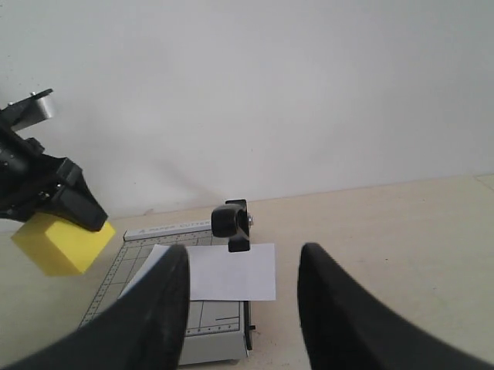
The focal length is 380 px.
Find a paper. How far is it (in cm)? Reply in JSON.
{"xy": [224, 275], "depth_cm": 45.5}
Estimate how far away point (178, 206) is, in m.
0.720
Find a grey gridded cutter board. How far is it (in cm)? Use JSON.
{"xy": [214, 334], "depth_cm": 36.9}
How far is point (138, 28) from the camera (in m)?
0.586
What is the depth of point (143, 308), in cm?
8.0
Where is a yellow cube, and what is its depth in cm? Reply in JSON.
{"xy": [62, 248], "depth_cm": 31.6}
